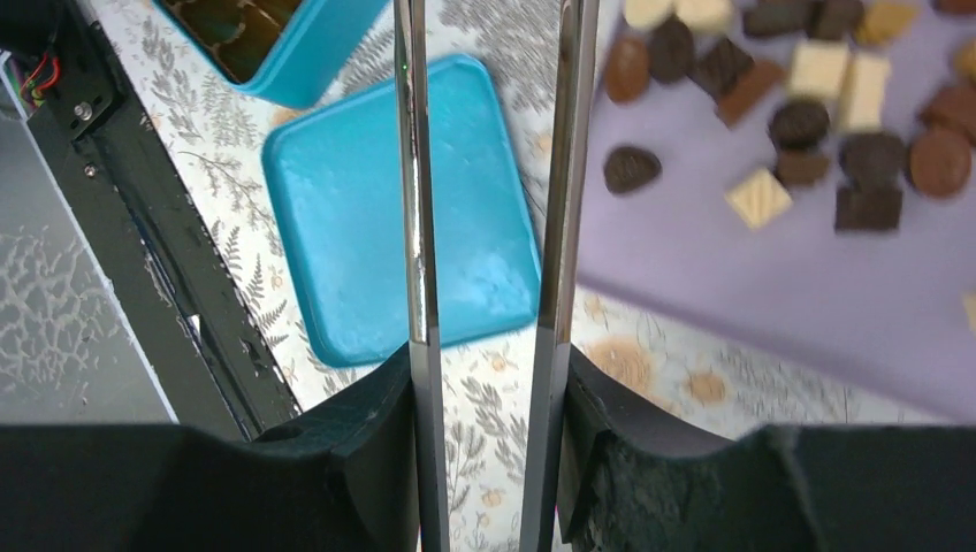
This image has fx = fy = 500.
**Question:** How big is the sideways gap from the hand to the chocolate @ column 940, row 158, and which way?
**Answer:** 221 millimeters to the right

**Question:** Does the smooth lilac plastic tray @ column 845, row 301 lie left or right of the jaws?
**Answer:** right

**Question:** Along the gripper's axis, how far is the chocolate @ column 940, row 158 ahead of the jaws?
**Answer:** 120 millimeters

